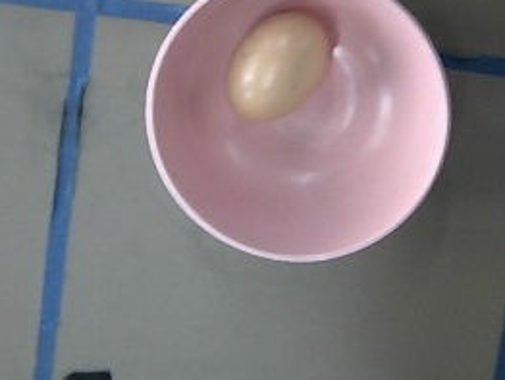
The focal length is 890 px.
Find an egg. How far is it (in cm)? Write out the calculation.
Position in the image: (282, 58)
Endpoints: (234, 109), (320, 23)
Size in the image = sqrt((320 - 234)^2 + (109 - 23)^2) = 122 px
Actual size: about 5.9 cm
Distance from the camera = focal length * actual size / size in the image = 890 * 5.9 / 122 = 43.0 cm
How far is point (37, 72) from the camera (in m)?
0.456
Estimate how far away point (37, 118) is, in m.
0.459
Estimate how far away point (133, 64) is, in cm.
45.5
